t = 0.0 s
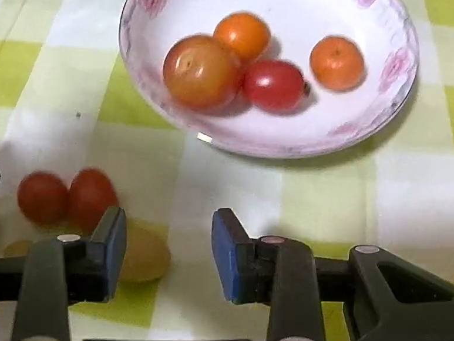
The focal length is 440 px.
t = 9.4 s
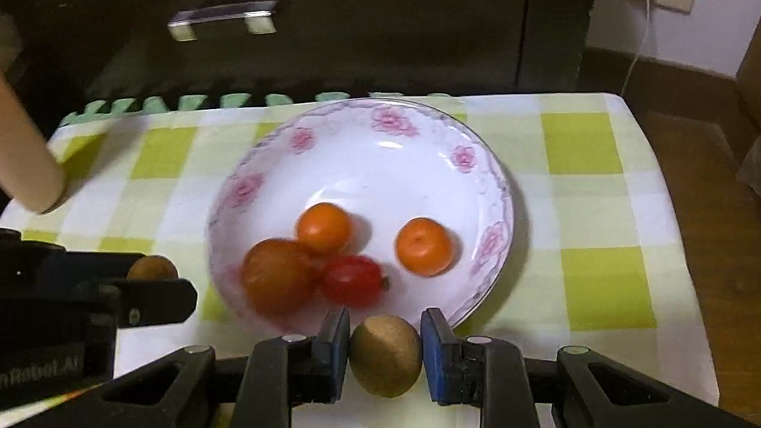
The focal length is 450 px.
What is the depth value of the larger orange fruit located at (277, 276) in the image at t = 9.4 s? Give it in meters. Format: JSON {"value_m": 0.223}
